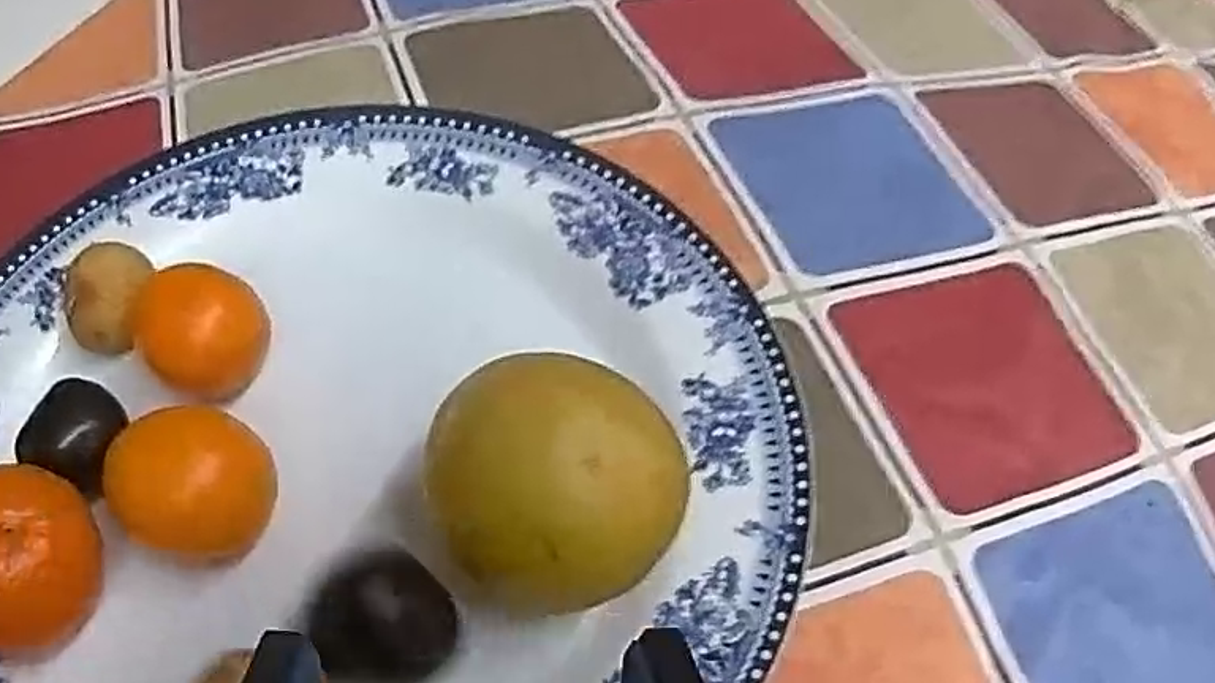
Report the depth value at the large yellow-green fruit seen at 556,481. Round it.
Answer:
16 centimeters
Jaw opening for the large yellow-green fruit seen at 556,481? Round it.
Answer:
5 centimeters
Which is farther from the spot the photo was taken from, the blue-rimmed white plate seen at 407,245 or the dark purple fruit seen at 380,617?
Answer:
The blue-rimmed white plate
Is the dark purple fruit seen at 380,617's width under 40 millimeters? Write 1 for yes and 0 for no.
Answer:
1
